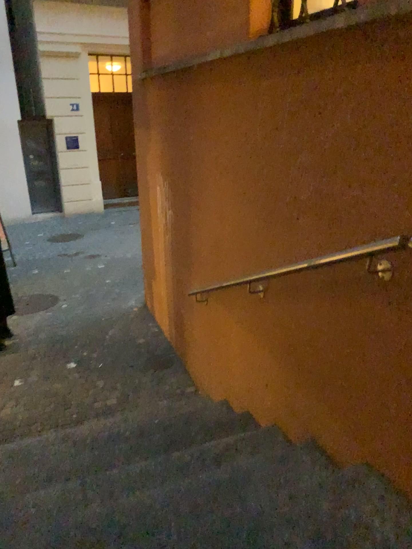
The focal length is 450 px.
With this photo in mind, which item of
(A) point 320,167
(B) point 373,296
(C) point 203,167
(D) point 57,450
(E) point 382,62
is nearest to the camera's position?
(E) point 382,62

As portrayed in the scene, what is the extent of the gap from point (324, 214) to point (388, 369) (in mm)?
625

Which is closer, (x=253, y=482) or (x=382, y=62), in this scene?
(x=382, y=62)

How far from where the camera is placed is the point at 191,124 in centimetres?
312

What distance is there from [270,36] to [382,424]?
1604 millimetres

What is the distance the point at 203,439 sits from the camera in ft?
8.23

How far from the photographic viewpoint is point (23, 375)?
4.03m

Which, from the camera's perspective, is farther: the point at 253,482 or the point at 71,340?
the point at 71,340

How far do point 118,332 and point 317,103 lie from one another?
11.7ft

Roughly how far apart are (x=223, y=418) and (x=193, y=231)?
132 centimetres

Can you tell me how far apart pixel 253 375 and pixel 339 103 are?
1.59 metres

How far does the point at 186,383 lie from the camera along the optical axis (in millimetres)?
3842

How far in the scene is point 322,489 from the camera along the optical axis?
5.29 feet

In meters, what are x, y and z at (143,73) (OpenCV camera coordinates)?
(-0.57, -1.81, 4.20)

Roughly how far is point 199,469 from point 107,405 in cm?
174

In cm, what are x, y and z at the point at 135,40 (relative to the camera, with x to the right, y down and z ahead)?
(-68, -220, 439)

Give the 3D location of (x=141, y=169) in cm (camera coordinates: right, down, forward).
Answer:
(-64, -99, 456)

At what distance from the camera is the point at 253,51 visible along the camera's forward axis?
2168mm

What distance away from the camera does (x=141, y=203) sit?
4.68 m

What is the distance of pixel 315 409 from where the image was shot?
2031 millimetres

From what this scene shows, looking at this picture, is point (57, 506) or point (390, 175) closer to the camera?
point (390, 175)

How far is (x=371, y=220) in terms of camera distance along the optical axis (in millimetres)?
1539

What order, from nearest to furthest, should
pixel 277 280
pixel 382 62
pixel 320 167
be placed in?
pixel 382 62
pixel 320 167
pixel 277 280
